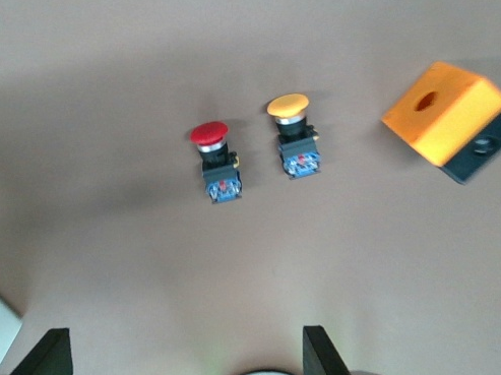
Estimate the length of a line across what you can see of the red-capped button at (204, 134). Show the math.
Actual size ≈ 3.7 cm
Endpoints: (190, 138), (227, 129)
Size in pixels = sqrt((227 - 190)^2 + (138 - 129)^2) = 38 px
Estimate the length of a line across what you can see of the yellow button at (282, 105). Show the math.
Actual size ≈ 3.5 cm
Endpoints: (268, 105), (306, 105)
Size in pixels = 306 - 268 = 38 px
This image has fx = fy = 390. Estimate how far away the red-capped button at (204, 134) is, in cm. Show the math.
Depth = focal length * actual size / size in pixels = 390 * 3.7 / 38 = 38.0 cm
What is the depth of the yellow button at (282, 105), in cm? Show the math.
Depth = focal length * actual size / size in pixels = 390 * 3.5 / 38 = 35.9 cm
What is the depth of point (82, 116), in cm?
39.5
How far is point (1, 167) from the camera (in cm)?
42.4
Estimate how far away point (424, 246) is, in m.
0.46
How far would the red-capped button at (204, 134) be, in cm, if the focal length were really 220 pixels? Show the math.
Depth = focal length * actual size / size in pixels = 220 * 3.7 / 38 = 21.4 cm
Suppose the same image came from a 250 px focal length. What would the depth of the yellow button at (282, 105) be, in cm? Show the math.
Depth = focal length * actual size / size in pixels = 250 * 3.5 / 38 = 23.0 cm
